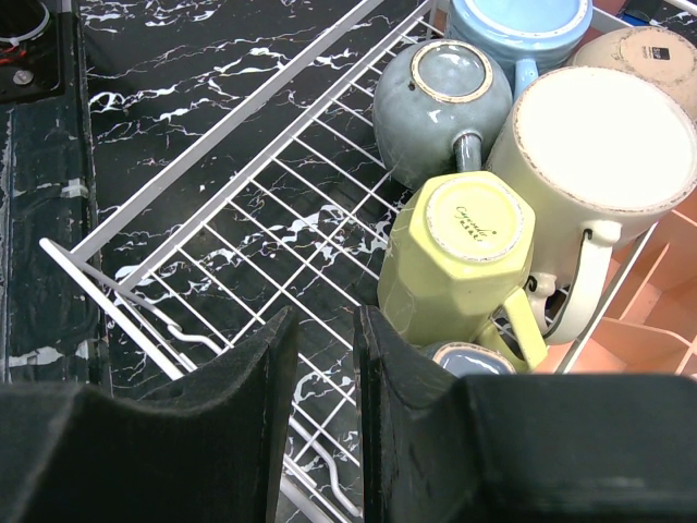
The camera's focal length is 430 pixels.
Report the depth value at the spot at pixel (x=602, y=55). 284 mm.
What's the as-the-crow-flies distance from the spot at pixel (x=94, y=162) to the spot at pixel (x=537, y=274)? 404 mm.
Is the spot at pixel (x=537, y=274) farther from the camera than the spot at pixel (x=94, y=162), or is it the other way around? The spot at pixel (x=94, y=162).
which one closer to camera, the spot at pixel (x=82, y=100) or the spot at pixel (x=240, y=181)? The spot at pixel (x=240, y=181).
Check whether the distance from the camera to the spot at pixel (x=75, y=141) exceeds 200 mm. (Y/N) Y.
